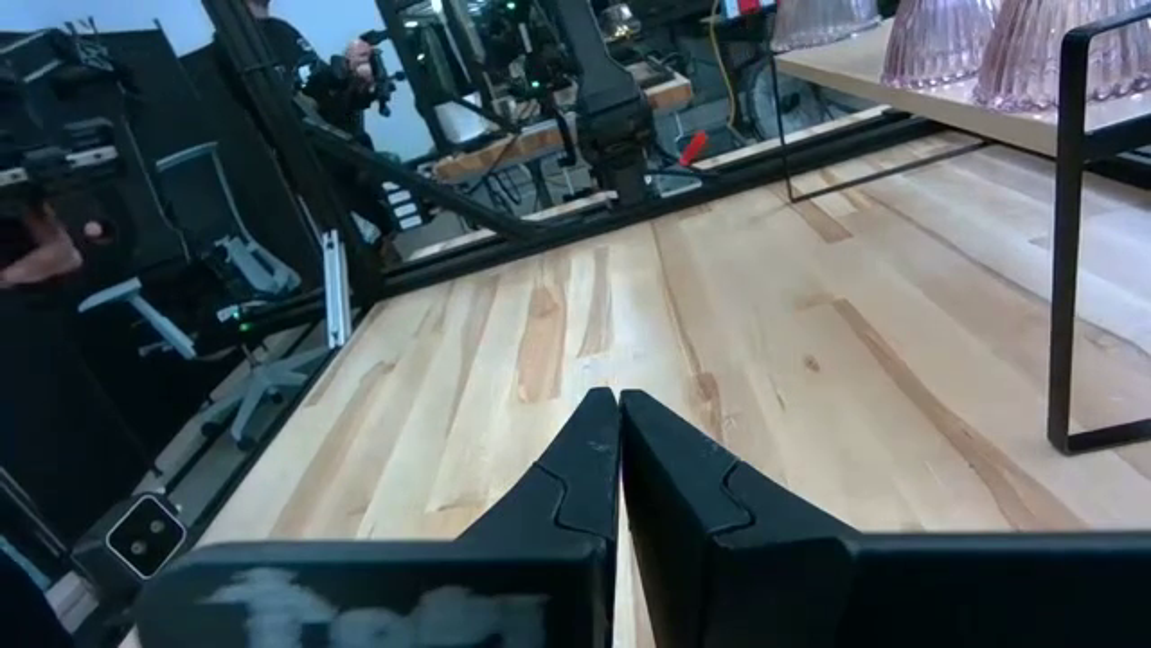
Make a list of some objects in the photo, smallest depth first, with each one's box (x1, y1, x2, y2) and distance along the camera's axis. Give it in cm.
black metal shelf rack: [1047, 5, 1151, 455], 20.2 cm
pink ribbed glass: [973, 0, 1151, 112], 23.7 cm
wooden workbench: [203, 148, 1151, 544], 36.6 cm
pink ribbed glass: [881, 0, 998, 88], 36.6 cm
wooden workbench: [779, 20, 1151, 157], 40.7 cm
wooden workbench: [433, 63, 692, 184], 159.6 cm
gray office chair: [79, 142, 327, 450], 213.3 cm

